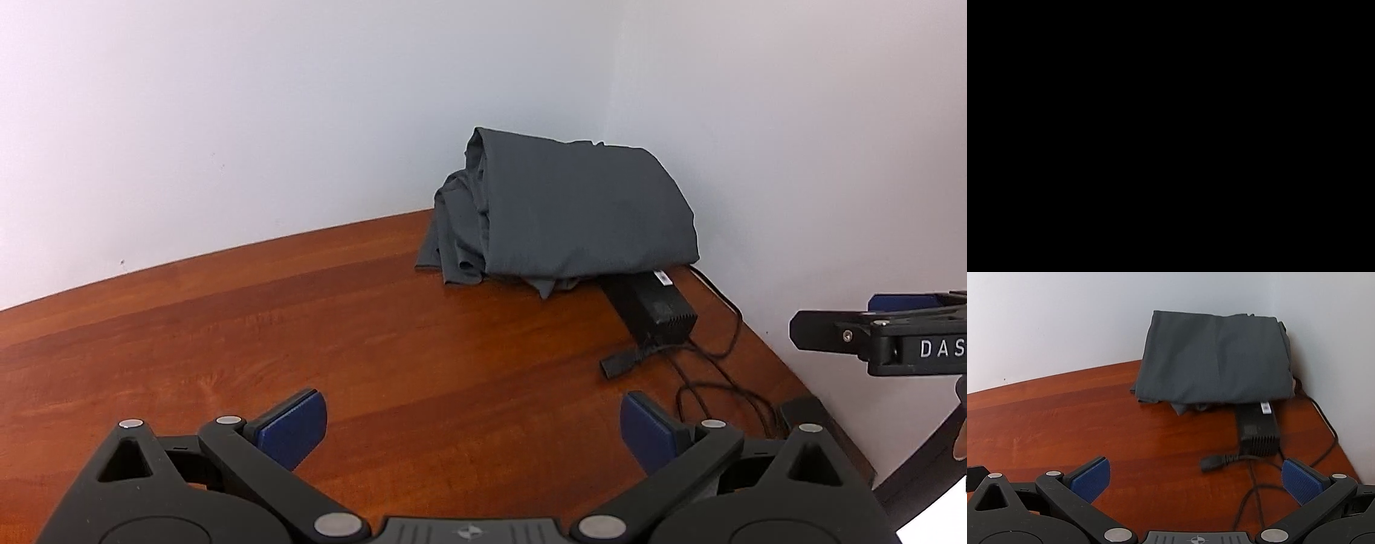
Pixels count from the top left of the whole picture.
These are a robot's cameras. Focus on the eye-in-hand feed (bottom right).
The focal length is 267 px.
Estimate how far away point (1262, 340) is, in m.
0.44
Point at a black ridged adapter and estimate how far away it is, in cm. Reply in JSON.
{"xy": [1256, 430], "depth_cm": 38.9}
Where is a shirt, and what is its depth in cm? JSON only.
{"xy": [1215, 357], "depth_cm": 44.6}
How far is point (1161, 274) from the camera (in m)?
0.55
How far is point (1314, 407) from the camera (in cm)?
47.6
